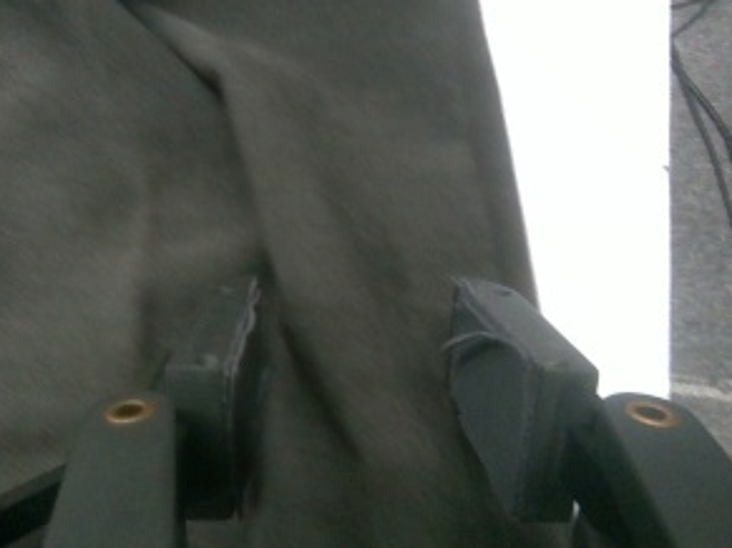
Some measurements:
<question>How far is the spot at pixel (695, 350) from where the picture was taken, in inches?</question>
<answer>roughly 31.8 inches</answer>
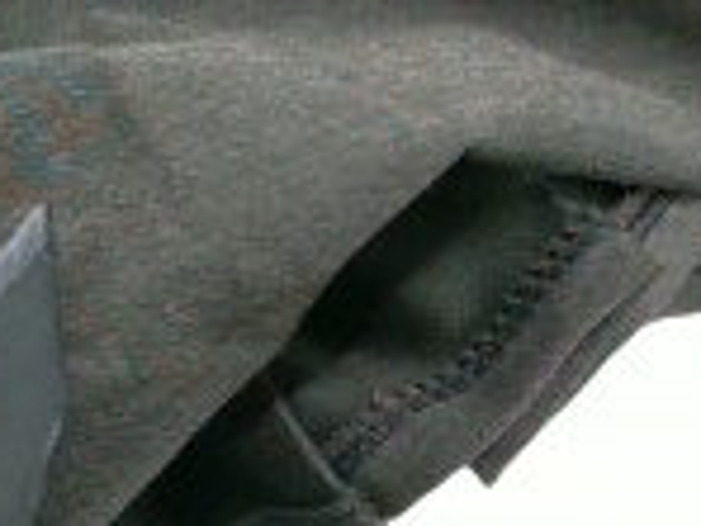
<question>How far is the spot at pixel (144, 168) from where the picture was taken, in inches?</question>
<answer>roughly 4.6 inches</answer>
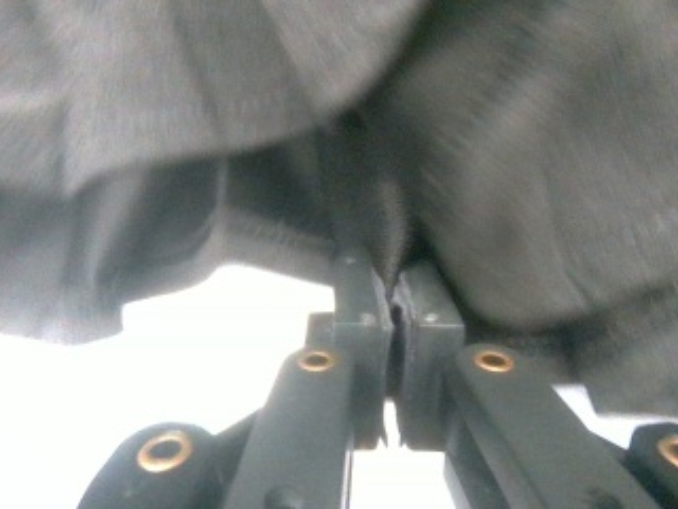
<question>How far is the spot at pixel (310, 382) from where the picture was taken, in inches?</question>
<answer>roughly 2.7 inches</answer>
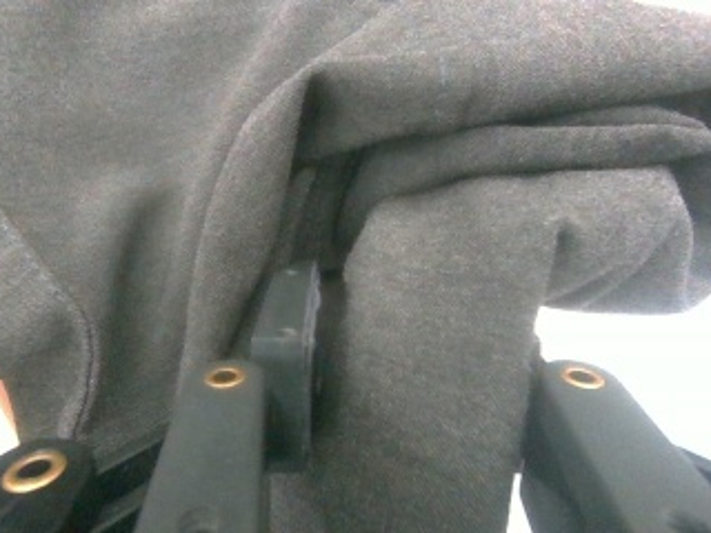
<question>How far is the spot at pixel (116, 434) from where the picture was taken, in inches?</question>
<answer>roughly 4.9 inches</answer>
